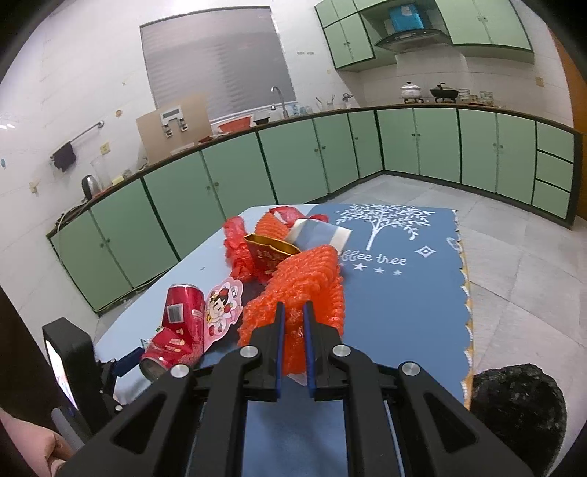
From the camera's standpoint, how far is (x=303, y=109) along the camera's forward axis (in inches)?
83.73

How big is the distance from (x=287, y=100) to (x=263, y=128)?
2.849 feet

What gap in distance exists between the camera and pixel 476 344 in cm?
56.9

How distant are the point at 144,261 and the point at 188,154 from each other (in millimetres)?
823

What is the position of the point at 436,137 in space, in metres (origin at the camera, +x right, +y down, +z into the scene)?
(1.293, -1.039, 1.575)

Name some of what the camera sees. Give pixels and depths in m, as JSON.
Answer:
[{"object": "blue table mat", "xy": [403, 278], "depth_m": 0.283}]

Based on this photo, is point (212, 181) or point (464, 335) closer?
point (464, 335)

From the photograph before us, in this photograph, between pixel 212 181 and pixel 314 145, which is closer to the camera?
pixel 212 181

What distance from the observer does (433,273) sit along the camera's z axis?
0.27m

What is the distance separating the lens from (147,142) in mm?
1284

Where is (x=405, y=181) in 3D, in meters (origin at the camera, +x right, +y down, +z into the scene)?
(1.133, -0.707, 2.034)

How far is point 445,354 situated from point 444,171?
7.034 feet

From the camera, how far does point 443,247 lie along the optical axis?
30.8 cm

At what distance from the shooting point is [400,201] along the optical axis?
1.66 m

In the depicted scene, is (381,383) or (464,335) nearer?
(381,383)

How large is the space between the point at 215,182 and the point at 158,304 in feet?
4.25

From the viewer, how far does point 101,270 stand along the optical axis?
1.20 metres

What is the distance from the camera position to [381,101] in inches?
90.46
